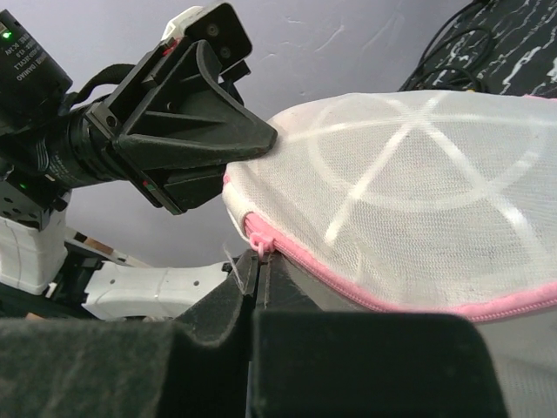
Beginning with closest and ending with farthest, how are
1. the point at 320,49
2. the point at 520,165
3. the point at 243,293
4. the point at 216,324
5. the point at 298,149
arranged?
the point at 216,324, the point at 243,293, the point at 520,165, the point at 298,149, the point at 320,49

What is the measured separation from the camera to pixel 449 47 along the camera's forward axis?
0.583 m

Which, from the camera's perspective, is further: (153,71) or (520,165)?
(153,71)

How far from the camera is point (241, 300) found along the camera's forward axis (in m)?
0.090

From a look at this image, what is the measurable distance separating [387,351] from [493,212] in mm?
111

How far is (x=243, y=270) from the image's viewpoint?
115 millimetres

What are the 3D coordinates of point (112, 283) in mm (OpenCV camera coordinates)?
(-207, 93, 471)

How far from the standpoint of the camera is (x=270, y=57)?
61.0cm

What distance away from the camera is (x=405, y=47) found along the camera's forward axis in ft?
2.080

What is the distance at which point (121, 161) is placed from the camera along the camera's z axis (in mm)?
207

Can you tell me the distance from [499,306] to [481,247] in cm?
1.9

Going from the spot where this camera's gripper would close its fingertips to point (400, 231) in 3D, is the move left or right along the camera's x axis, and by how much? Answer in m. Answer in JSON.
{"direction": "right", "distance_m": 0.049}

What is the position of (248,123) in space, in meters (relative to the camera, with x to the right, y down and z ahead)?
(-0.015, -0.042, 0.184)

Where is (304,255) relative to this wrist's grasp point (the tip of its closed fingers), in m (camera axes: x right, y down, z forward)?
(0.016, -0.003, -0.018)

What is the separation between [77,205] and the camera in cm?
68.5

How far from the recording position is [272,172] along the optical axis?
16.2 cm

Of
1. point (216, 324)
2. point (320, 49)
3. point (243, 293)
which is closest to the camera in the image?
point (216, 324)

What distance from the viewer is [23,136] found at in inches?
10.48

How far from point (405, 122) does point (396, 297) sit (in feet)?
0.240

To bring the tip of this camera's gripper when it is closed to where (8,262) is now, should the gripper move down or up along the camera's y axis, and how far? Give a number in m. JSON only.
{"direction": "down", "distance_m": 0.040}

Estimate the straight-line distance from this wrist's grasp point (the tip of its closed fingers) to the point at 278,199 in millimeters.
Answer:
24

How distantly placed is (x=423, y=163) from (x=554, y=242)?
4.8 cm

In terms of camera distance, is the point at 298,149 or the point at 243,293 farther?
the point at 298,149

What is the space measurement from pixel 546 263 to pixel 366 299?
0.056 meters

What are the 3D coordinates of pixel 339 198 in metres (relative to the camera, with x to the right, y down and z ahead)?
(0.023, -0.004, 0.142)

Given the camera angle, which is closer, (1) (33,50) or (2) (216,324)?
(2) (216,324)
